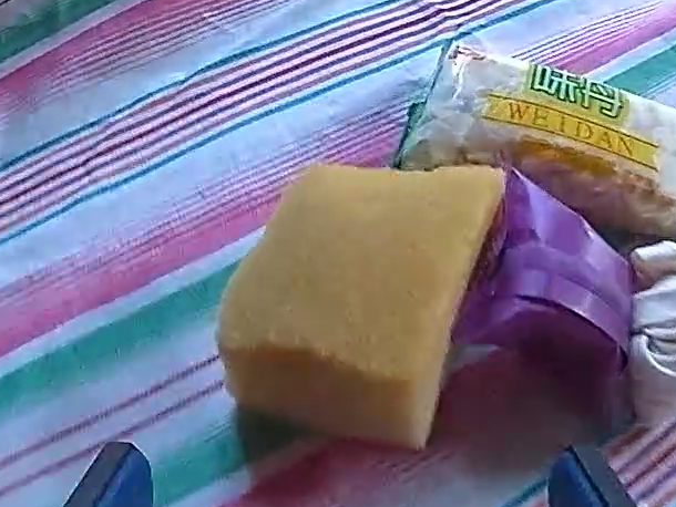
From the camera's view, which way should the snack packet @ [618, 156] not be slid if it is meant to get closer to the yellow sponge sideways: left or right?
Right.
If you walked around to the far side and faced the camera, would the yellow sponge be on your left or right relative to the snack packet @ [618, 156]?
Right.
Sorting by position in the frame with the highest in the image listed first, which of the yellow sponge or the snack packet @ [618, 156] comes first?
The snack packet.
